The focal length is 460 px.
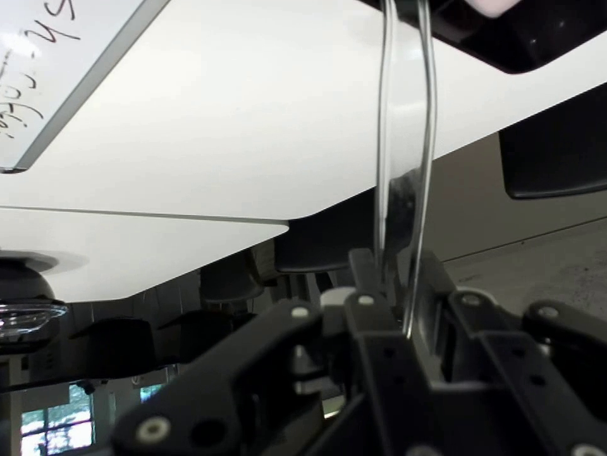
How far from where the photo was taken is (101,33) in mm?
312

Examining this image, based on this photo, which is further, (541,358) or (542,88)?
(542,88)

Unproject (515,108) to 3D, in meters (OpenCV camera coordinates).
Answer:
(0.257, -0.145, 0.563)

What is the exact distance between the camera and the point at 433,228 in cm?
219.4

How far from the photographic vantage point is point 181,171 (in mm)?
580

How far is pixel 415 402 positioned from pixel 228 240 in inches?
36.74

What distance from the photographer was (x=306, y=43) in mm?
362

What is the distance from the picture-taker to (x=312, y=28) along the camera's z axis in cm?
34.5

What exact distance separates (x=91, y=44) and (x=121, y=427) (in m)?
0.31

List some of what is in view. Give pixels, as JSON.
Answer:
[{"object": "stem", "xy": [430, 108]}]

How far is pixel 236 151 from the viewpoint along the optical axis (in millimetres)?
545

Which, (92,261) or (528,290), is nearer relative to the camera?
(92,261)

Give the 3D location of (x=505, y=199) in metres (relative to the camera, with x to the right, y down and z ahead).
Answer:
(0.830, -0.118, 1.903)

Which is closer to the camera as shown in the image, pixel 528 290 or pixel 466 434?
pixel 466 434

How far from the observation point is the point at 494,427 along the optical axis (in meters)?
0.09

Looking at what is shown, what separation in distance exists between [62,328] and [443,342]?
373.2cm

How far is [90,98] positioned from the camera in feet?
1.26

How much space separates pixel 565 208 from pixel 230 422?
1.92 metres
